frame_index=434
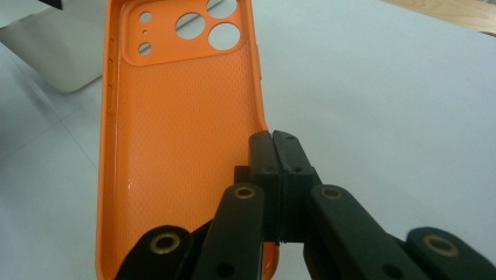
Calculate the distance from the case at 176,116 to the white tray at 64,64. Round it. 25 cm
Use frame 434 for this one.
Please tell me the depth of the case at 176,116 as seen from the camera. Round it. 11 cm
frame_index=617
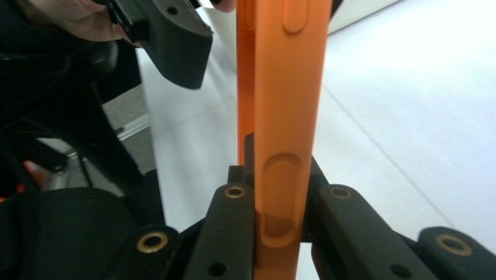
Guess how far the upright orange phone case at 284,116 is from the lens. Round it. 6 cm
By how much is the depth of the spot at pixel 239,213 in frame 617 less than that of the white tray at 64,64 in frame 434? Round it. 21 cm
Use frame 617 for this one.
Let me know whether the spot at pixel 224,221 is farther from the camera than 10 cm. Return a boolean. False
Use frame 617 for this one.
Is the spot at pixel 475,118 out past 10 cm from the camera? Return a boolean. True
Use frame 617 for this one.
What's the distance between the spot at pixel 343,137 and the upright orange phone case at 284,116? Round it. 19 cm
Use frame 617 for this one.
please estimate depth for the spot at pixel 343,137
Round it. 23 cm
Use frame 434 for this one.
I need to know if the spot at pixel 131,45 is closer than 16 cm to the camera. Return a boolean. True
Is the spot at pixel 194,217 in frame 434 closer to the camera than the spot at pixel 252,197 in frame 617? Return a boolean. False
